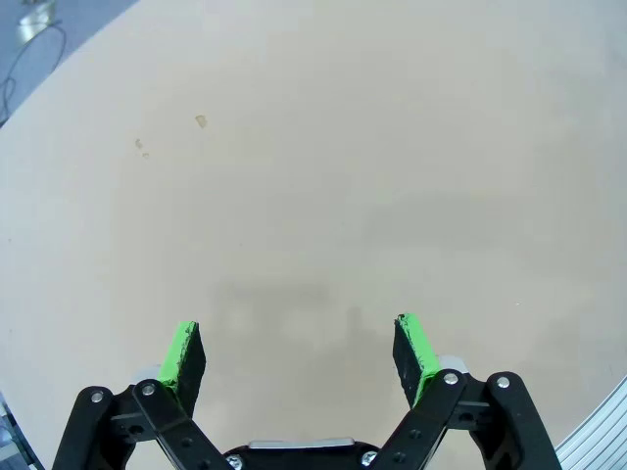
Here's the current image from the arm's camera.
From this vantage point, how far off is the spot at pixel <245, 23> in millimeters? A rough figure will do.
275 mm

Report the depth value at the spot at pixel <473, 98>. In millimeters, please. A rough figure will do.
255 mm

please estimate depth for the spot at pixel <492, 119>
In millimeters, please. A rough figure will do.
253 mm

